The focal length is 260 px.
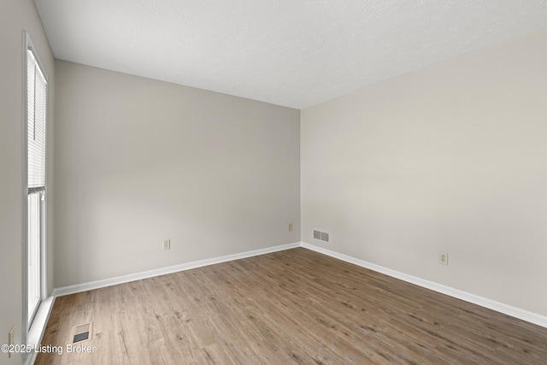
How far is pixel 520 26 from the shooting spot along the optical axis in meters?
2.14

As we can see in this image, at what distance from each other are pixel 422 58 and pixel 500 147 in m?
1.14

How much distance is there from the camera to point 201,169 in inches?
141

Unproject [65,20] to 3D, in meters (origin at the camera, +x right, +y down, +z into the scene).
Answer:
(-1.63, -1.28, 2.06)

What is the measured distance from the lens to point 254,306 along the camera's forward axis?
98.7 inches

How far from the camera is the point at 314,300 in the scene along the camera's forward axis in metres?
2.62

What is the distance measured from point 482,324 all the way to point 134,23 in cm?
377

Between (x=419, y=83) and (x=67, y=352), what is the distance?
4032 millimetres

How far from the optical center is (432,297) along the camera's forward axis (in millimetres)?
2666

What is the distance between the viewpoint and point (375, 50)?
2.51 meters

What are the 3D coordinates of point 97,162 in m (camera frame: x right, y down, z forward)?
(-1.95, -0.22, 2.90)

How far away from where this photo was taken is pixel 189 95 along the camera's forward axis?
11.5ft

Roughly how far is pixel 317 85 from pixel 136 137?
2363 mm

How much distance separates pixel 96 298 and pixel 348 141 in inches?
141

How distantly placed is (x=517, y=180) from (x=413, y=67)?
1.52m

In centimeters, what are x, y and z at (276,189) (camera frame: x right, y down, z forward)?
(5, 11, 435)

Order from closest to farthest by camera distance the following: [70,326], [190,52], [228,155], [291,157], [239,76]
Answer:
[70,326] → [190,52] → [239,76] → [228,155] → [291,157]

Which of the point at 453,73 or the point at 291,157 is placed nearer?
the point at 453,73

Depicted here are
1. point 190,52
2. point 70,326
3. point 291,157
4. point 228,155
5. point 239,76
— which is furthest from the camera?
point 291,157

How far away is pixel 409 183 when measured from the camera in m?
3.10

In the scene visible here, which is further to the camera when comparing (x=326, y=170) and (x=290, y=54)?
(x=326, y=170)

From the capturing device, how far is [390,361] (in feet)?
5.74

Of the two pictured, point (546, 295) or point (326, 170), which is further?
point (326, 170)
